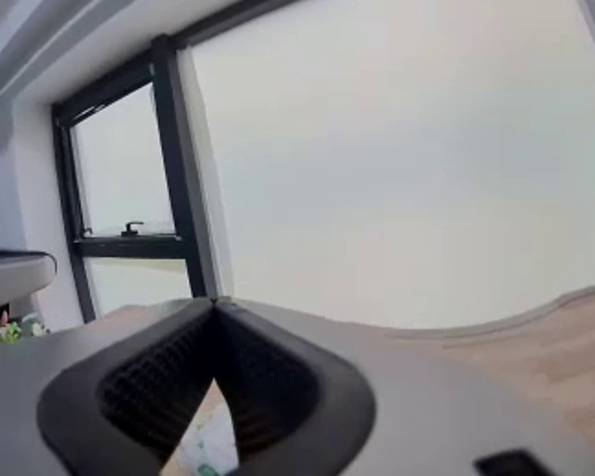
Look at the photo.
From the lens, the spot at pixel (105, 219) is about 128.6 cm away.
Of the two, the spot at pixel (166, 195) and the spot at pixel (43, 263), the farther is the spot at pixel (166, 195).
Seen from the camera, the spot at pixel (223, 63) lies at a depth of 90.7 cm.
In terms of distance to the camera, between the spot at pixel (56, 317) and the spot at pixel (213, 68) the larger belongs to the spot at pixel (56, 317).
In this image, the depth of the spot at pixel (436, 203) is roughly 88.8 cm.
